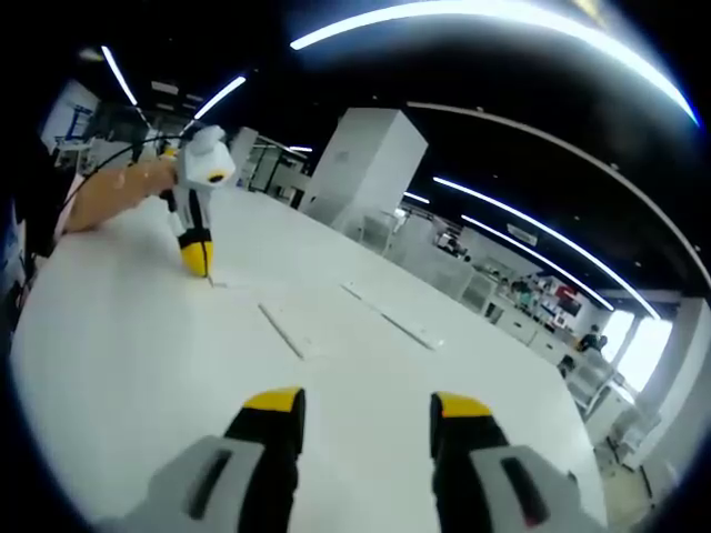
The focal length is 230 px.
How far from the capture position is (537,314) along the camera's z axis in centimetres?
388.1

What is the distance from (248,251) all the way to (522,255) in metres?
5.303

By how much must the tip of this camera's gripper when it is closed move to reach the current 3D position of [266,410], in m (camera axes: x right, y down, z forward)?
(-0.051, -0.004, -0.049)

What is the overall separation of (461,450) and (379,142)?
127.31 inches

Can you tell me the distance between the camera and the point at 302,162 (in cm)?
430.9

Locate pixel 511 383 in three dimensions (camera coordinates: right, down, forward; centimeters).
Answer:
(31.1, 21.3, 39.2)

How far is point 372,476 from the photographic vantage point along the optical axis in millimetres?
128

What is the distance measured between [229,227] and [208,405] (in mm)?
530

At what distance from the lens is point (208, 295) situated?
239 millimetres

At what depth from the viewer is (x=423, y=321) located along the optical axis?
52.1 cm

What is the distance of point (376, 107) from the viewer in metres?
2.776

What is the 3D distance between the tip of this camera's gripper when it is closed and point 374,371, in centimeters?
14.7

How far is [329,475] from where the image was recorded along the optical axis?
4.64 inches

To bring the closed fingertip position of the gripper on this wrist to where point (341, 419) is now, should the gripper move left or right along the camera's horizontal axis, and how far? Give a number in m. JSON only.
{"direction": "left", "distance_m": 0.031}

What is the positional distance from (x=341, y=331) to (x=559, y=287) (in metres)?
5.366

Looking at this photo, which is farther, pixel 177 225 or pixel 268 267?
pixel 268 267

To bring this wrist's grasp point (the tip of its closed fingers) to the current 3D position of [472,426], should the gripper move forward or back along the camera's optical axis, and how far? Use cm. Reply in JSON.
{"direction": "back", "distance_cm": 5.6}

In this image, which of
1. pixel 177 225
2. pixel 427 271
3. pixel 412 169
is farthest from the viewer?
pixel 412 169

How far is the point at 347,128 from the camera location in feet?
9.777

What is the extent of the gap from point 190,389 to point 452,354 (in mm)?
418

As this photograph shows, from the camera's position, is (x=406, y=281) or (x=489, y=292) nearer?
(x=406, y=281)

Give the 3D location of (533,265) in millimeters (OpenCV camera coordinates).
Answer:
(3679, -383, 4121)

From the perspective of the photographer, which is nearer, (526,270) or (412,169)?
(412,169)

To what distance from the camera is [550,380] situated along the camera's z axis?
52.0 centimetres

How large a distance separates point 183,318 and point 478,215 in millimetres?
5083

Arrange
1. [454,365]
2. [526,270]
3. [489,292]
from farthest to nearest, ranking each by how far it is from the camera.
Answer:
[526,270], [489,292], [454,365]

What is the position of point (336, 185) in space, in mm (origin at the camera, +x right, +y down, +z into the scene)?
(-398, -1344, 3003)
